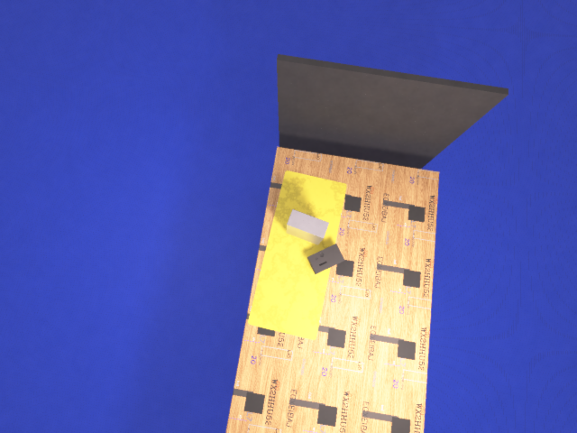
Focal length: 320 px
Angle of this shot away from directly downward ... 12°
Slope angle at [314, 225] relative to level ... 0°
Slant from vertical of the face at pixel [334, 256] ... 90°
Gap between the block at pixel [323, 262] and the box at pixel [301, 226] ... 2.5 centimetres
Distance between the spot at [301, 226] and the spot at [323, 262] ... 18.4 centimetres
